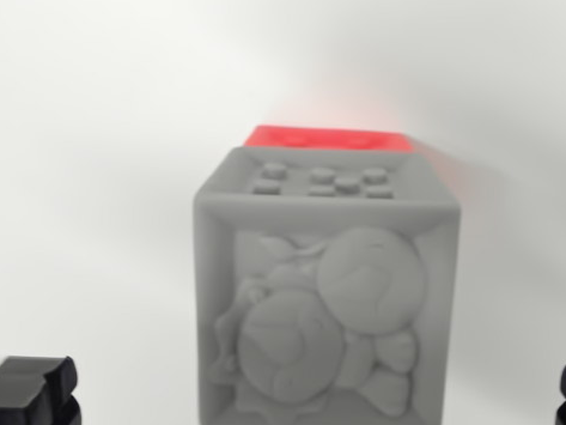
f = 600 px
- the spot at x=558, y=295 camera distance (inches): 9
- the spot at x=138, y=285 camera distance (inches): 10
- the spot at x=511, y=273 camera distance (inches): 9
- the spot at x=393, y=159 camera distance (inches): 6
